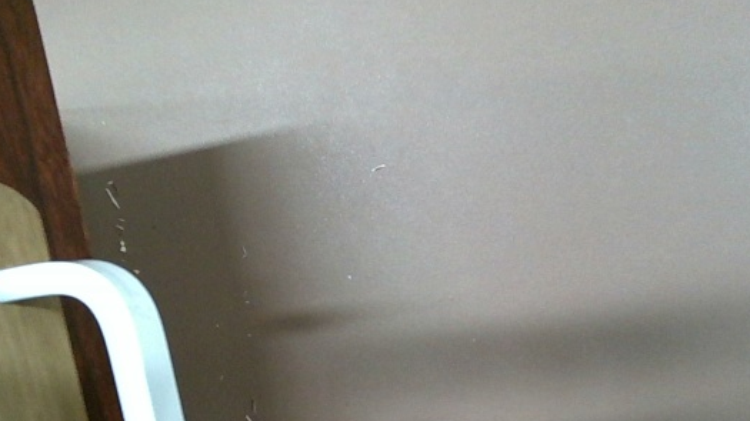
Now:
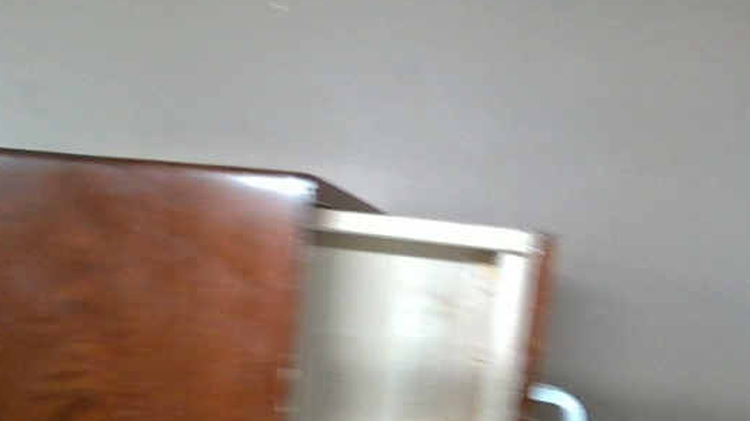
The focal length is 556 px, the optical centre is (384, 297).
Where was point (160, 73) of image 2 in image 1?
out of view
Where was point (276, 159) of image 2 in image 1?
out of view
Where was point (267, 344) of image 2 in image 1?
out of view
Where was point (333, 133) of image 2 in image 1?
out of view
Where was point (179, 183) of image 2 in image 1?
out of view
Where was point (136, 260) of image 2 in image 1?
out of view
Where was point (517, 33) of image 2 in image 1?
out of view
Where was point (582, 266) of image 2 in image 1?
[328, 110]
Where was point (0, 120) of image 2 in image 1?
out of view
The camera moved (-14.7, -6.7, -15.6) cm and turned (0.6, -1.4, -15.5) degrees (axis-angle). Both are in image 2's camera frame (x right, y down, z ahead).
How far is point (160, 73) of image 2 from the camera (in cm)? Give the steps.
Match in image 1: out of view, so can't triangulate
Depth ~ 46.4 cm
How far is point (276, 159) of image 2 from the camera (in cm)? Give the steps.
Match in image 1: out of view, so can't triangulate
Depth ~ 45.5 cm
